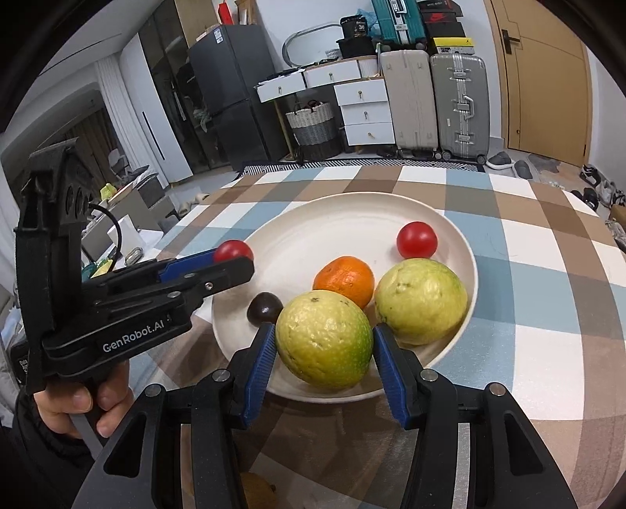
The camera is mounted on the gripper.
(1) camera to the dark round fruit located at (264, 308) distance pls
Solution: 15.7 cm
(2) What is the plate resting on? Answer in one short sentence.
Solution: It is resting on a table covered with a checked cloth.
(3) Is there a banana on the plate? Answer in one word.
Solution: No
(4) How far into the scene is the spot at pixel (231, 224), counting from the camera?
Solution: 31.7 cm
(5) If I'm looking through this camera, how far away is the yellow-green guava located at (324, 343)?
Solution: 9.7 cm
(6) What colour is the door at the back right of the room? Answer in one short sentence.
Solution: The door is light brown.
